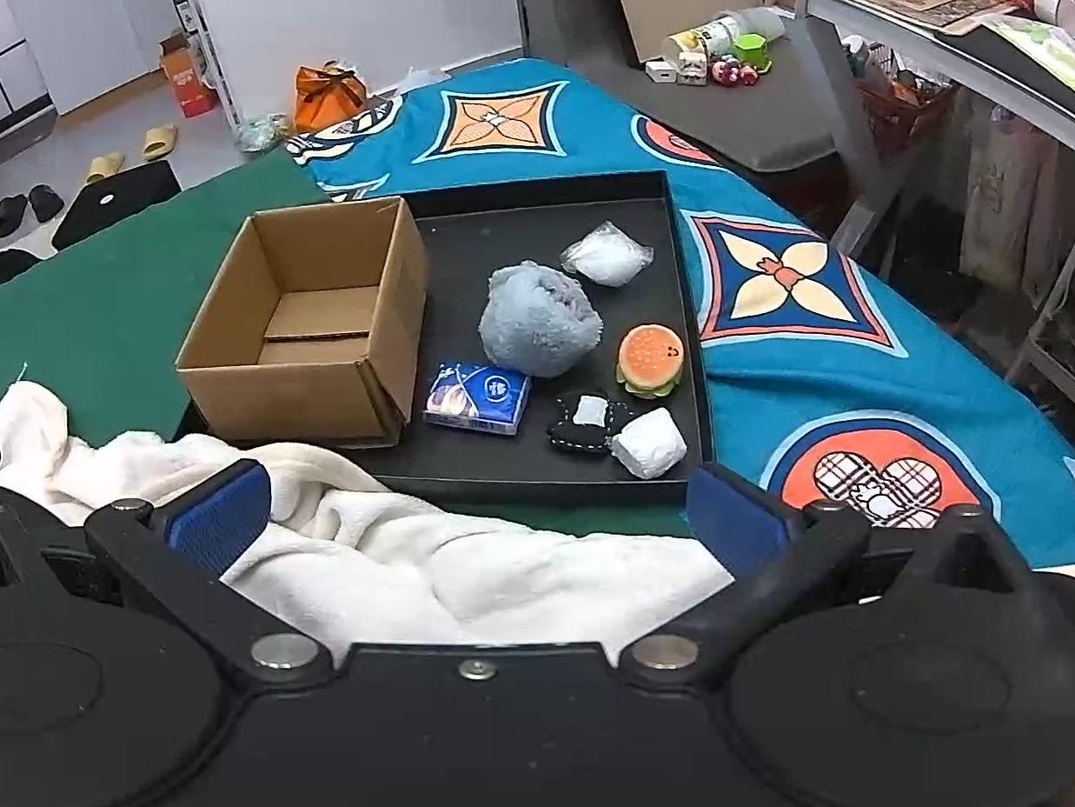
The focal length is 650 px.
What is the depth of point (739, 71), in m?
0.874
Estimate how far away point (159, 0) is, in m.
2.324
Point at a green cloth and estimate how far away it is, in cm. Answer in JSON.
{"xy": [94, 325], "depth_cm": 66.9}
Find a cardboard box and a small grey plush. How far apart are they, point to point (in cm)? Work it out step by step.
Cardboard box: pixel (301, 344), depth ~ 56.3 cm
Small grey plush: pixel (538, 325), depth ~ 45.7 cm
Gap in the image plane ~ 20.0 cm
Depth gap = 56.3 - 45.7 = 10.6 cm
Total distance = sqrt(gap in the image plane**2 + depth gap**2) = sqrt(20.0**2 + 10.6**2) = 22.6 cm
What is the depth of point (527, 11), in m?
1.878
